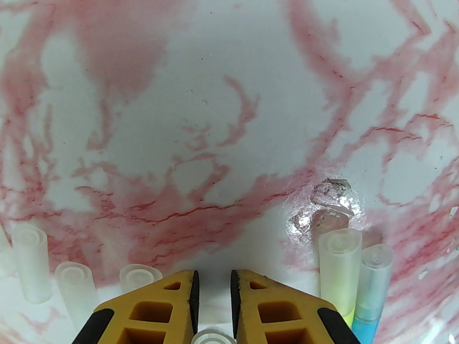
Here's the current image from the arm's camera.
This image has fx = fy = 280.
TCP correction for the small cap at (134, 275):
Left: 24 millimeters, then down: 3 millimeters
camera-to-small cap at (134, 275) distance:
92 millimeters
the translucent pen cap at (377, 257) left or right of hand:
Right
